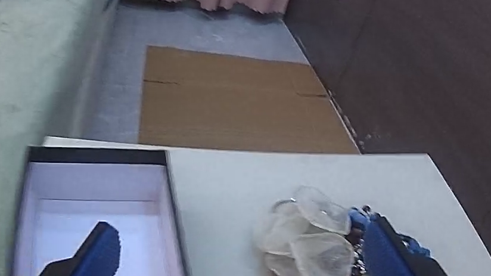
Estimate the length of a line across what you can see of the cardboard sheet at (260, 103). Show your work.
Physical span ≈ 69.1 cm
Edges: (142, 94), (335, 110)
Apparent span = sqrt((335 - 142)^2 + (110 - 94)^2) = 194 px
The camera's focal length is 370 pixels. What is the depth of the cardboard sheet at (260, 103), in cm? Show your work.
Depth = focal length * physical span / apparent span = 370 * 69.1 / 194 = 131.8 cm
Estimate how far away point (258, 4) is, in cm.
173.6
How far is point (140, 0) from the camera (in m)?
1.725
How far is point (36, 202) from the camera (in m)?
0.245
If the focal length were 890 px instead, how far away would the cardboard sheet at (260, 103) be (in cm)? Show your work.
Depth = focal length * physical span / apparent span = 890 * 69.1 / 194 = 317.0 cm
